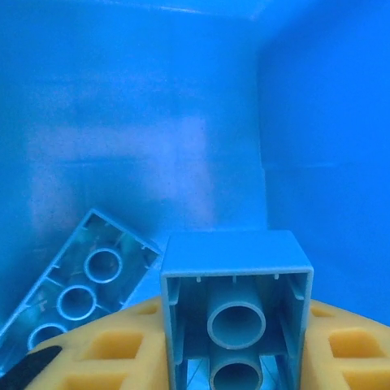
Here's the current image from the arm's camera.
in-plane offset from the gripper's centerline to the held brick @ (236, 268) = Right: 0.0 centimetres, up: 3.0 centimetres
the held brick @ (236, 268) distance from viewpoint = 6.5 centimetres
